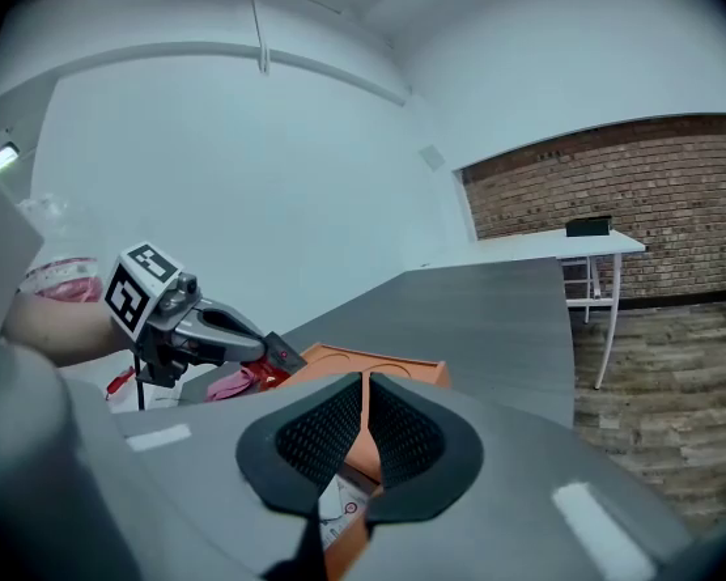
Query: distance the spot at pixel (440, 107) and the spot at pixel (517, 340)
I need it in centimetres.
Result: 188.9 centimetres
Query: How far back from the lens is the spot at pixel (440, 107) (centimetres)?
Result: 120.3 centimetres
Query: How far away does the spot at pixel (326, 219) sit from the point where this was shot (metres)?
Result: 0.832 metres
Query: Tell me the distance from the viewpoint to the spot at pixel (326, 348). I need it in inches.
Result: 13.8 inches
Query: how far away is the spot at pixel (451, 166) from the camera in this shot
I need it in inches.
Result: 54.1 inches
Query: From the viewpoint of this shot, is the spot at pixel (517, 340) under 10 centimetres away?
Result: no
